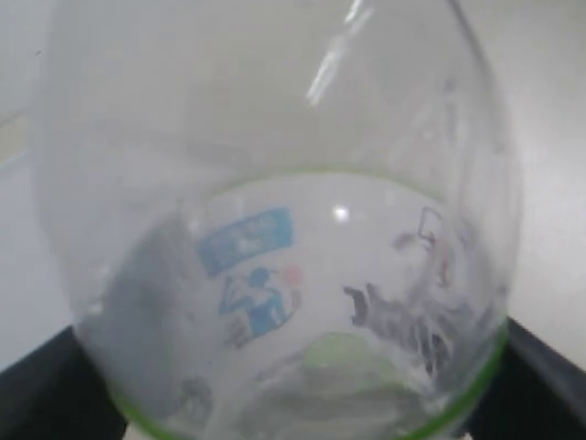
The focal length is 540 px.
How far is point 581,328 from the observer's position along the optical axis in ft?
0.84

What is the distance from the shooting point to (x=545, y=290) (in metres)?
0.28

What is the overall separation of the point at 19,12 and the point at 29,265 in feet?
0.91

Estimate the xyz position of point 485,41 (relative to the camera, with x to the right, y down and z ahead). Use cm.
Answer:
(18.2, -16.9, 51.1)

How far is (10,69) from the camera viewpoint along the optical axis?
51.0 centimetres

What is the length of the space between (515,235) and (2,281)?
0.30 metres

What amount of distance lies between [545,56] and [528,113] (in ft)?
0.34

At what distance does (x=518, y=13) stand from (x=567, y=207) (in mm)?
317

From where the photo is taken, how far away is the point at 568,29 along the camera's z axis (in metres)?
0.51

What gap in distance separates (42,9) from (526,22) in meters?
0.47

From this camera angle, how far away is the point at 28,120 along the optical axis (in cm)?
50.5

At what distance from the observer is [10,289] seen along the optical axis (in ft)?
1.09

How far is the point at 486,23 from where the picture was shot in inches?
21.40

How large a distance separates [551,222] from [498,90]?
0.533 ft

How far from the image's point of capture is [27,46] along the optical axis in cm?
51.3

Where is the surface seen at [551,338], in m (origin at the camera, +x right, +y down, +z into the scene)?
(0.119, 0.054, 0.255)

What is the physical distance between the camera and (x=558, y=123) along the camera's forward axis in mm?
390

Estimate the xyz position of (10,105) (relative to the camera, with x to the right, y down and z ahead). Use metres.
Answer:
(-0.268, -0.109, 0.522)
